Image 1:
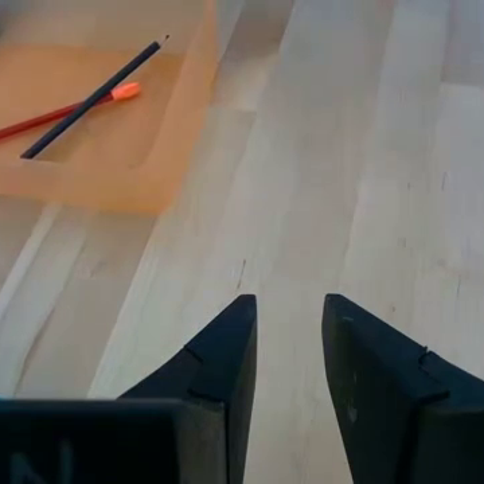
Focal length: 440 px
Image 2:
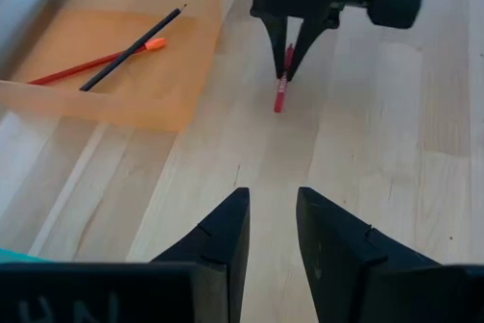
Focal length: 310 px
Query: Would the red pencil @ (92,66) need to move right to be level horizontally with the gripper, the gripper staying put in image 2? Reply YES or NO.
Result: YES
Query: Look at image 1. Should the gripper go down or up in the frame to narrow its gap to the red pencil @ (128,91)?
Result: Up
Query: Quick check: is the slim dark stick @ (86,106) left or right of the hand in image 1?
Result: Left
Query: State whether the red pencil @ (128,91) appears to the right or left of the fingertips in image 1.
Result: Left
